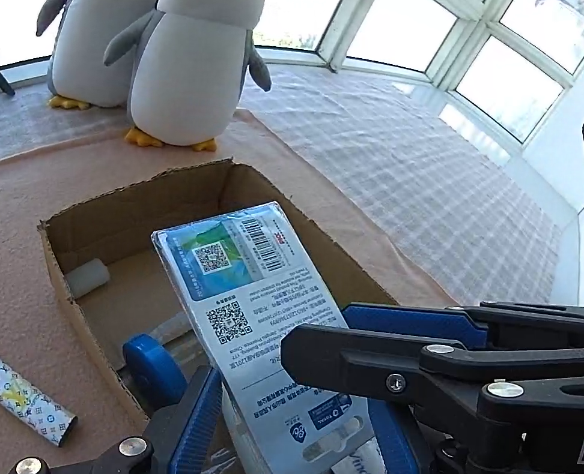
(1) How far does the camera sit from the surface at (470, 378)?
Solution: 69 millimeters
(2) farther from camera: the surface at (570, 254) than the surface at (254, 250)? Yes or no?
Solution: Yes
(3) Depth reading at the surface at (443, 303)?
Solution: 371 millimeters
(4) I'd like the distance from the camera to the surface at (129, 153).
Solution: 355 millimeters
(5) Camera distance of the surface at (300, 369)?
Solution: 105 millimeters
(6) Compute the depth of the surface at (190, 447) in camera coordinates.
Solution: 77 millimeters
